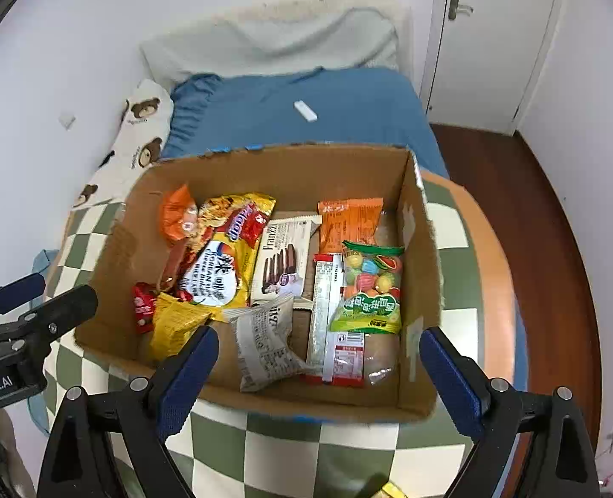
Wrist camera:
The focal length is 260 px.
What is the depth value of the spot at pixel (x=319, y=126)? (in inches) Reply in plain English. 38.6 inches.
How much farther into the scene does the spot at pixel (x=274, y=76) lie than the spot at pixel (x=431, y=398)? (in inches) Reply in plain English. The gap is 42.4 inches.
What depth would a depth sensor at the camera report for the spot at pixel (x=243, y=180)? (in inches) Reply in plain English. Its depth is about 12.4 inches.
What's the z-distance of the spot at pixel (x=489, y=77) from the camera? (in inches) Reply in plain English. Close to 45.4 inches.
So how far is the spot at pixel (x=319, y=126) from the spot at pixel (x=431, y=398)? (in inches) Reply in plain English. roughly 40.5 inches
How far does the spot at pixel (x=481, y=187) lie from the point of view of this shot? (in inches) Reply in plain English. 51.5 inches or so.
